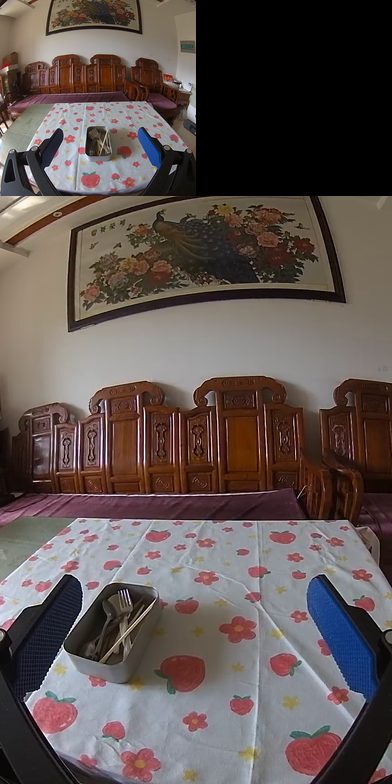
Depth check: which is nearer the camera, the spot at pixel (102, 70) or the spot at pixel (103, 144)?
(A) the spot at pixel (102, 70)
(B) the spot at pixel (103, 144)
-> (B)
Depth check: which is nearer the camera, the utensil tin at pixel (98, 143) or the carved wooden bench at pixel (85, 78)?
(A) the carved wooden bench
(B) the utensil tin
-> (B)
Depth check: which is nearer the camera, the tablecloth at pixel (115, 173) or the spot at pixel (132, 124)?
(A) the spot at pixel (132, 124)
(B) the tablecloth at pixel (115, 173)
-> (B)
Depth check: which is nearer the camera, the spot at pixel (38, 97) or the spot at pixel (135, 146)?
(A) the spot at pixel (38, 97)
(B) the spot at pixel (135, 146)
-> (B)
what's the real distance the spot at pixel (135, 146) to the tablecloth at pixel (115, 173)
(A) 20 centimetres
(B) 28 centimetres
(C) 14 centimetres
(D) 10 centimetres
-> (A)
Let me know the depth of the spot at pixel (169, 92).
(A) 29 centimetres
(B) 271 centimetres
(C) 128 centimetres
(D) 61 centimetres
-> (C)
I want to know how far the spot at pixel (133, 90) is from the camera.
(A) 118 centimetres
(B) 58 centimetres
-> (A)
